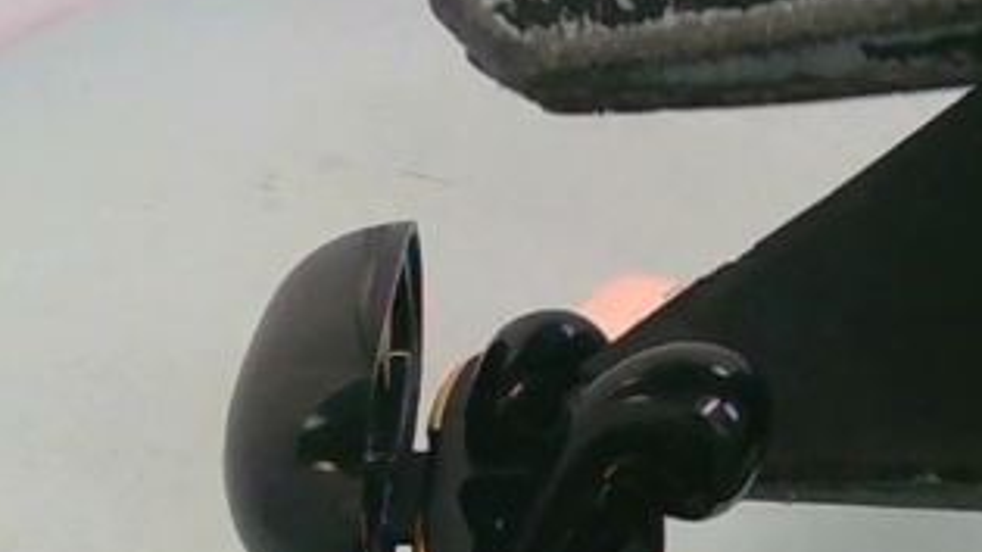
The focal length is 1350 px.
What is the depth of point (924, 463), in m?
0.120
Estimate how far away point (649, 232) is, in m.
0.554
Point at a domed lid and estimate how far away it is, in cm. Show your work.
Location: (322, 410)
Edges: (231, 405), (414, 424)
Size in pixels = √((414 - 231)² + (424 - 405)²) = 184 px
True size ≈ 1.5 cm
Depth = focal length × true size / size in pixels = 1350 × 1.5 / 184 = 11.0 cm
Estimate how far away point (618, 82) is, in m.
0.080
